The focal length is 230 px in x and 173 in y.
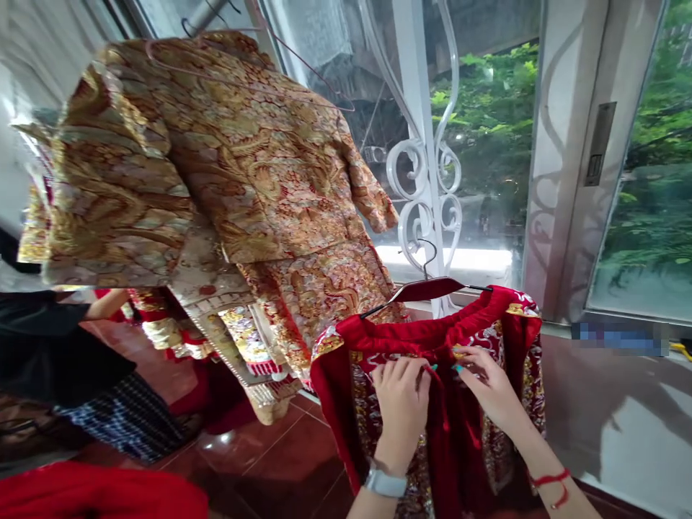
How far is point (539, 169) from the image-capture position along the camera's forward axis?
420 millimetres

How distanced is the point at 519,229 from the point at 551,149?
24.5 cm

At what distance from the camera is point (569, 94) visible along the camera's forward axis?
32.5 centimetres

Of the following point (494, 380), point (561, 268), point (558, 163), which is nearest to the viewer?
point (494, 380)

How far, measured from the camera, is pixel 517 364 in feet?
1.321

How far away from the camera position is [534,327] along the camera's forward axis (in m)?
0.351

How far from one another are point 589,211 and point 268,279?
0.723 meters

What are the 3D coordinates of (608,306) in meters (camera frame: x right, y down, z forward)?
(0.680, 0.165, 0.464)

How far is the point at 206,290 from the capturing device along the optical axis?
1.819 ft

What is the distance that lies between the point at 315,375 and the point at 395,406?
136 mm

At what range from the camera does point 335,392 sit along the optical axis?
407 mm

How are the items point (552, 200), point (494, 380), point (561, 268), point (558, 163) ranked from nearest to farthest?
point (494, 380) < point (558, 163) < point (552, 200) < point (561, 268)

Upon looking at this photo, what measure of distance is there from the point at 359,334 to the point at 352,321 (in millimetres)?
30

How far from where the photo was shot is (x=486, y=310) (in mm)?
352

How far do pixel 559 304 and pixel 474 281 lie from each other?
0.249 meters

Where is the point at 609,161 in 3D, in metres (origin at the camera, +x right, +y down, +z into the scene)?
(0.496, -0.253, 0.333)

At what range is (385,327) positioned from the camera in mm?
412

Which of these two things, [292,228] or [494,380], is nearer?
[494,380]

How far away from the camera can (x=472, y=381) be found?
0.938ft

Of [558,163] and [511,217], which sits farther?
[511,217]

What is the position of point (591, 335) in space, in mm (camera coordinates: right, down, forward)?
(636, 268, 478)

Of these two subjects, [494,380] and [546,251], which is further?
[546,251]

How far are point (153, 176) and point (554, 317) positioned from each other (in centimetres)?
97.9
